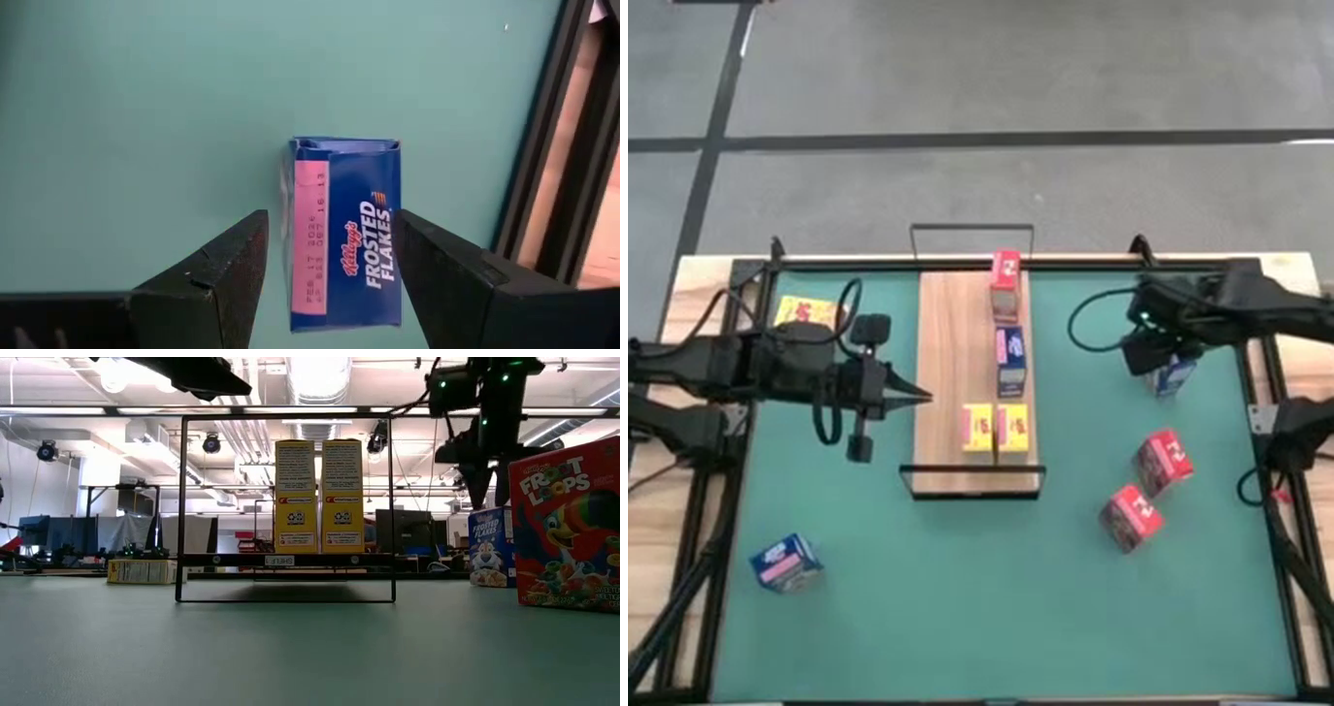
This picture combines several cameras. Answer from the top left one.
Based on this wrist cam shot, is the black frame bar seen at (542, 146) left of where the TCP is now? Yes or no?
No.
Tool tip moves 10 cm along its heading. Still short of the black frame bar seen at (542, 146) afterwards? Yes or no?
Yes.
